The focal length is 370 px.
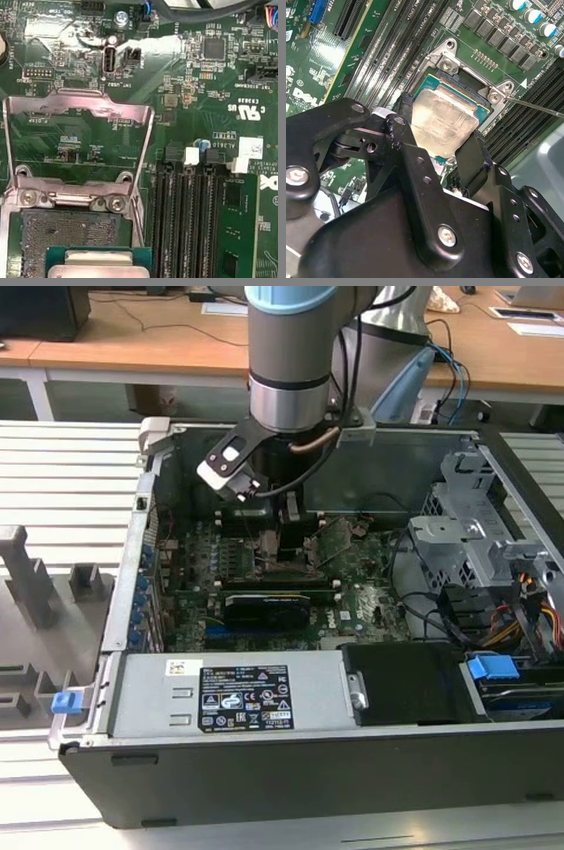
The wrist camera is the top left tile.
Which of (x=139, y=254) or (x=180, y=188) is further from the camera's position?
(x=180, y=188)

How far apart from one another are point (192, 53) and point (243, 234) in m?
0.098

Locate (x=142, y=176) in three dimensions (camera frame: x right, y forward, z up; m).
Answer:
(0.002, 0.201, -0.020)

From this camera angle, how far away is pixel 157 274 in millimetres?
196

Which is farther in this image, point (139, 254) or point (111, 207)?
point (111, 207)

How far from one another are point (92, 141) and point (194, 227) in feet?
0.230

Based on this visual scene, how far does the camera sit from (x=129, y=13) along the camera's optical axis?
20.6 centimetres

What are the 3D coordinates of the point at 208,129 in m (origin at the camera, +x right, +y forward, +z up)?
(0.037, 0.209, 0.005)

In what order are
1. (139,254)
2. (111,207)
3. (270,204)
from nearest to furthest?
(139,254), (111,207), (270,204)

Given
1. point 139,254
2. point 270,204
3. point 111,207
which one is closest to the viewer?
point 139,254

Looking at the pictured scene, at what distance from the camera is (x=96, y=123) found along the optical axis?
0.651 ft

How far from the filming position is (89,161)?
0.196 m

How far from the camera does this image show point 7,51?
0.191 m

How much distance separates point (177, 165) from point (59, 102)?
6.9 centimetres

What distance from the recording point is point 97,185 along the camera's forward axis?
0.191 metres

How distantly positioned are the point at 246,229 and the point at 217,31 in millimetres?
107

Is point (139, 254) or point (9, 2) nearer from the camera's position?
point (139, 254)

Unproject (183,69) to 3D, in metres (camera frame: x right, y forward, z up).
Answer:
(0.023, 0.208, 0.038)

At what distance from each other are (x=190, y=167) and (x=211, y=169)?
11mm

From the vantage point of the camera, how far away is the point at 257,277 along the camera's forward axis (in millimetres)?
208

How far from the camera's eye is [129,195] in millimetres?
192

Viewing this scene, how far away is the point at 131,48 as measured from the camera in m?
0.199

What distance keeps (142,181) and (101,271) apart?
0.200 ft
